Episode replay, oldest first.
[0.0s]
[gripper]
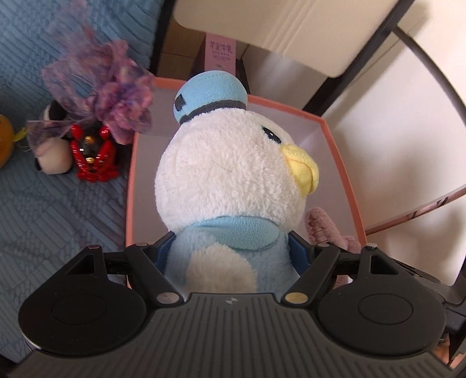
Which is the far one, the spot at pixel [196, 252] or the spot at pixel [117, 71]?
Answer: The spot at pixel [117, 71]
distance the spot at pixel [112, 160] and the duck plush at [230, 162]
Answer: Approx. 0.223 m
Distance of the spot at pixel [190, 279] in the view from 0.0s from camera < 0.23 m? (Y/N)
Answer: Y
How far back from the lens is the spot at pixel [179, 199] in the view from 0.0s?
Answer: Approx. 0.109 m
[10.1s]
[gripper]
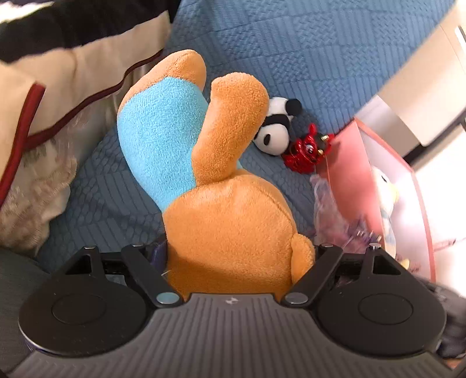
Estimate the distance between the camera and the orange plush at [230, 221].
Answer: Approx. 0.107 m
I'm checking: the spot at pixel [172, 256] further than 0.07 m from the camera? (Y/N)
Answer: Y
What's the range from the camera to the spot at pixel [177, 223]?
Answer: Approx. 0.113 m
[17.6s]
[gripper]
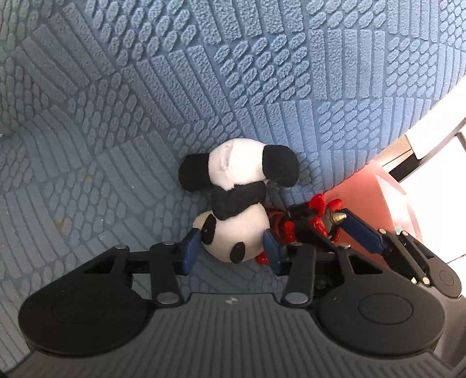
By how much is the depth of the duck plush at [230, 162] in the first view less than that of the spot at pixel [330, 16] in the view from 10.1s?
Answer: 0.133 m
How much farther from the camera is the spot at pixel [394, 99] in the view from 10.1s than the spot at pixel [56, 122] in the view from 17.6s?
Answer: 0.236 m
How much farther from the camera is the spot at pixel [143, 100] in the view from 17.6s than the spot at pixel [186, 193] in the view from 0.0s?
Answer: 0.034 m
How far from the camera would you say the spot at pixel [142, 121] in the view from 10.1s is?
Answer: Approx. 0.110 m
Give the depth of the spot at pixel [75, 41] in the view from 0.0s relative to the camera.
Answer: Approx. 0.146 m
